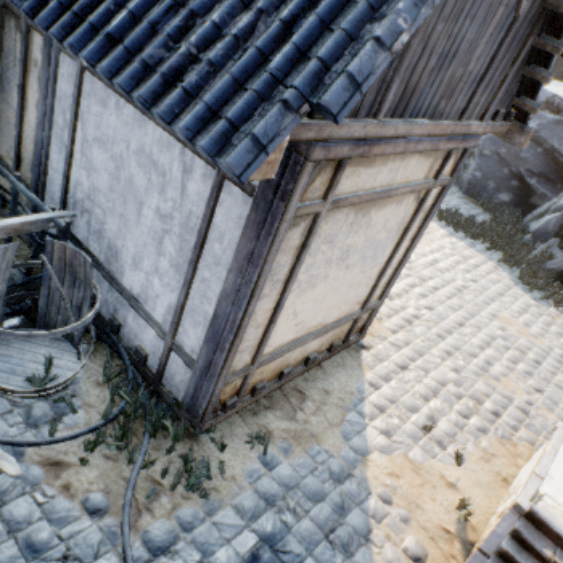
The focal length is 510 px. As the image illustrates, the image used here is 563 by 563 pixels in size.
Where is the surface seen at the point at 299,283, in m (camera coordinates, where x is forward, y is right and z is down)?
(4.56, 0.17, 0.02)

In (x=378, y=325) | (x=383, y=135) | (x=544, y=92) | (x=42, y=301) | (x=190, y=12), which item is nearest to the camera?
(x=190, y=12)

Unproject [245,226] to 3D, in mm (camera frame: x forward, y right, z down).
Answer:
(3815, -267, -411)

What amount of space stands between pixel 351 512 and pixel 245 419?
4.42 ft

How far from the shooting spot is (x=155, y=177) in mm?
4426

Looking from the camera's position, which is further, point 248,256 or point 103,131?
point 103,131

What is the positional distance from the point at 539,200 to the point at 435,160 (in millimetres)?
10233

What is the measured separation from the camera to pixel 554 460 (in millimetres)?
5193

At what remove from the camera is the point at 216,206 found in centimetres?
402

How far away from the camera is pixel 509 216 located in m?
13.5

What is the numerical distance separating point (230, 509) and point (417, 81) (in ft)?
12.4

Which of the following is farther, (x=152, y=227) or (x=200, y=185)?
(x=152, y=227)

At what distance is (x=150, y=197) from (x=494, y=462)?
191 inches

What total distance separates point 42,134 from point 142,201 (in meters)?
1.69

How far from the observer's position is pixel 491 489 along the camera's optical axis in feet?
18.4

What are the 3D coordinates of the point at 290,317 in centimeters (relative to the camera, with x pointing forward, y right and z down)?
(488, 9, 34)

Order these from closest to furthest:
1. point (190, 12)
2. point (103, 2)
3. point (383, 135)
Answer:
point (190, 12) → point (103, 2) → point (383, 135)

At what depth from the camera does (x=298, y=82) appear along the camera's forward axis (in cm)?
254

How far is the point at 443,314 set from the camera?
8408mm

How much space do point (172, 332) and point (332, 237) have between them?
5.52ft

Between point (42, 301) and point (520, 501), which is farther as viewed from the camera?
point (42, 301)

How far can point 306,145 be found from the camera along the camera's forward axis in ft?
11.0

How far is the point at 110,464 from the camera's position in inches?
171
